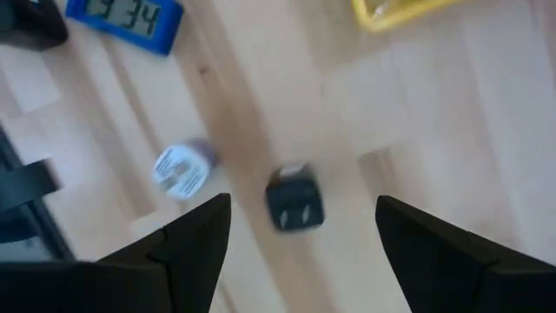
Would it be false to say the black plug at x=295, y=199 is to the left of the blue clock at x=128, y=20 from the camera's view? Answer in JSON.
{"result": "yes"}

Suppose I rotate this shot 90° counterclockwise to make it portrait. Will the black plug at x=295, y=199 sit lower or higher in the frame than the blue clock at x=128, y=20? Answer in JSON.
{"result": "higher"}

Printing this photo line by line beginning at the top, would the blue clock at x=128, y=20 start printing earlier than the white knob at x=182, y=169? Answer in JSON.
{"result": "yes"}

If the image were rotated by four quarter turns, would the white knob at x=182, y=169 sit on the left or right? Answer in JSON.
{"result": "left"}

